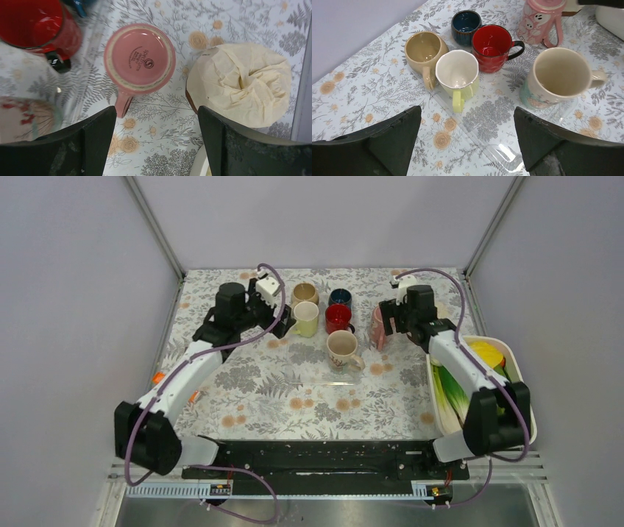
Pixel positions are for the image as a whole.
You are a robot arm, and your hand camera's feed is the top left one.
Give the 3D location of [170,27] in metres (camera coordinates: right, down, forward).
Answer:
(0.025, -0.123, 0.312)

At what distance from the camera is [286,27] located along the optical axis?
0.348 m

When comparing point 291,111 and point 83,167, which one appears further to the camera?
point 291,111

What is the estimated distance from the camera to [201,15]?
322 mm

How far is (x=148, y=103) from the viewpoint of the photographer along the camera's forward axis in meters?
0.300

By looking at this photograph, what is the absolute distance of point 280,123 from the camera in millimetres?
336

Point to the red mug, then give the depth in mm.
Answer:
(33,22), 251 mm

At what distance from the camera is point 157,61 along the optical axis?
0.189 m

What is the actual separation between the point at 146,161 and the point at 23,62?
0.278m

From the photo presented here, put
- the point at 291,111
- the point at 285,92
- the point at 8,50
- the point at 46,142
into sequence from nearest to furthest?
the point at 46,142, the point at 285,92, the point at 8,50, the point at 291,111

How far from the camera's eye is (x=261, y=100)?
0.189 meters

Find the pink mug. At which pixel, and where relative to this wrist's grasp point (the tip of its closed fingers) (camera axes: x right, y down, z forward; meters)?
[139, 59], offset (-0.020, -0.055, 0.039)

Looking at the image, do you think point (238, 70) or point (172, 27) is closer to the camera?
point (238, 70)

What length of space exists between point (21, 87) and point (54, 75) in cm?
5.8

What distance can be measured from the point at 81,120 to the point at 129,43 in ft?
0.588

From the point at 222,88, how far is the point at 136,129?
17.6 centimetres

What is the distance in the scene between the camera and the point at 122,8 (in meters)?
0.301

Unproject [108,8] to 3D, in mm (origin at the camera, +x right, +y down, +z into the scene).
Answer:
(-92, -153, 297)

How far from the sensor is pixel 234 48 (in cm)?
20.5
